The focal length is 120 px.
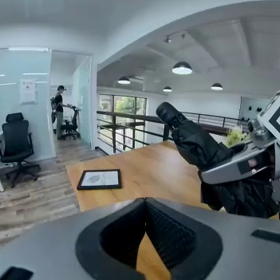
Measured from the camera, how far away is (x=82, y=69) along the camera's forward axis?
8.979ft

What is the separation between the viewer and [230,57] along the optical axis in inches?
145.36

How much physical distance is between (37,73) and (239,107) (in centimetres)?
803.6

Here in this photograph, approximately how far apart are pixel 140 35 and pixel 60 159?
2732mm

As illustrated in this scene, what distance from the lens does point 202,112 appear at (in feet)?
21.510

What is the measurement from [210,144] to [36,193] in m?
2.020

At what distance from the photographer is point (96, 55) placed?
93.96 inches

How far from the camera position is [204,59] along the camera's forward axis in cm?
420.1

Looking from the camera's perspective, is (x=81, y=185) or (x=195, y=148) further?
(x=81, y=185)

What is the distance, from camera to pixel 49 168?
1.902 meters

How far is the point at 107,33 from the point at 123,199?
312.6cm

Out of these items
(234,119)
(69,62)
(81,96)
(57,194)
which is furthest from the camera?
(234,119)

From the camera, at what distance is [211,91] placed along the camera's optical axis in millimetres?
5903

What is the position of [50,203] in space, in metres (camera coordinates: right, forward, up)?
(-1.107, 1.185, -0.779)

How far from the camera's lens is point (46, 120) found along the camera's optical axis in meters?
2.112

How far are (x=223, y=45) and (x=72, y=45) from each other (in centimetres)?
470.4

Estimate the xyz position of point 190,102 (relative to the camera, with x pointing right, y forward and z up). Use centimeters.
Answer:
(309.4, 693.3, 232.4)

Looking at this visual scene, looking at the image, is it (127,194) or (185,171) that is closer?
(127,194)

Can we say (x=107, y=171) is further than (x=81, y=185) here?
Yes

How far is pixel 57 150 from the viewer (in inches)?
107.86

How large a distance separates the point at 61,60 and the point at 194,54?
465.1 cm

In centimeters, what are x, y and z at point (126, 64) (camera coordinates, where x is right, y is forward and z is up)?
(-64.5, 515.8, 360.7)

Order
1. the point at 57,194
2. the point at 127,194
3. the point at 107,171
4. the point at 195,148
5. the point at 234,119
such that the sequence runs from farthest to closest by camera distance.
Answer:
the point at 234,119 → the point at 57,194 → the point at 107,171 → the point at 127,194 → the point at 195,148
